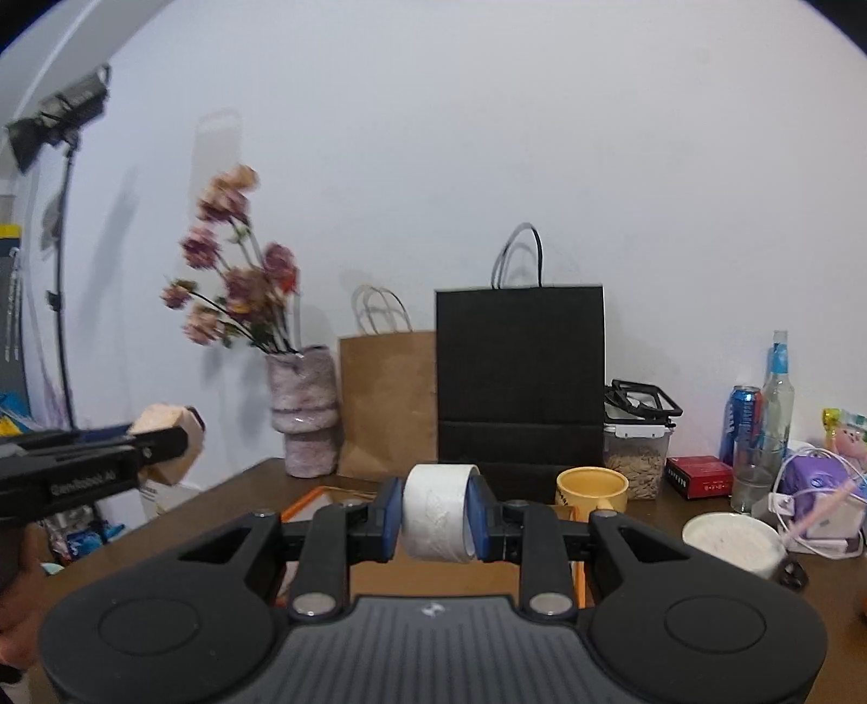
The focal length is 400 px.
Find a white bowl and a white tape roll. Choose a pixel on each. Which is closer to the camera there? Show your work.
White bowl: at (748, 543), depth ≈ 30.7 cm
White tape roll: at (434, 529), depth ≈ 12.1 cm
Comparison: 12.1 < 30.7
Answer: white tape roll
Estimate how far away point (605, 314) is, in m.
0.624
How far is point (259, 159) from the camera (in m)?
0.764
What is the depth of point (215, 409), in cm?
93.7
